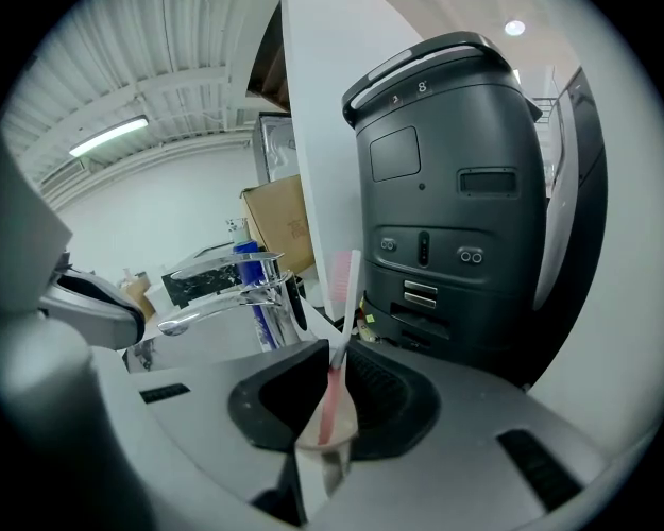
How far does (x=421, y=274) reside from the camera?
40.4cm

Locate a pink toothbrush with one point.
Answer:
(353,290)

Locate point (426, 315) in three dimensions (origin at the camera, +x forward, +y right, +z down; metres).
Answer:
(0.432, 0.285, 0.154)

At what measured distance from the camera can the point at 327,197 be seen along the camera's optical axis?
0.649m

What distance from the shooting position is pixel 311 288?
3.848 ft

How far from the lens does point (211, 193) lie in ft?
8.495

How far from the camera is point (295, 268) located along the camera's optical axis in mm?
808

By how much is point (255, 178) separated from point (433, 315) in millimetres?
3723

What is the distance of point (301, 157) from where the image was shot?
0.600m

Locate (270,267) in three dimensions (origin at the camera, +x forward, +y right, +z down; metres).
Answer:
(0.154, -0.061, 0.002)

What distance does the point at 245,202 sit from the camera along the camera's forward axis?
633 mm

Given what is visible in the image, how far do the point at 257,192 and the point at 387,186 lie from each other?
0.534 meters

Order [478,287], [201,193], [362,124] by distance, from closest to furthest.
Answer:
[478,287] < [362,124] < [201,193]

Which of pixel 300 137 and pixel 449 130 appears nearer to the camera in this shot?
pixel 449 130

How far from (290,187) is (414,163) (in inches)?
21.60

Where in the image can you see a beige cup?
[328, 429]

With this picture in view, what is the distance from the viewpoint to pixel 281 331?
168 millimetres

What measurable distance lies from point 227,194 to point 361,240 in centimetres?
325.7

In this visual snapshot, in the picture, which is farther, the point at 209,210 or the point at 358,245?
the point at 209,210
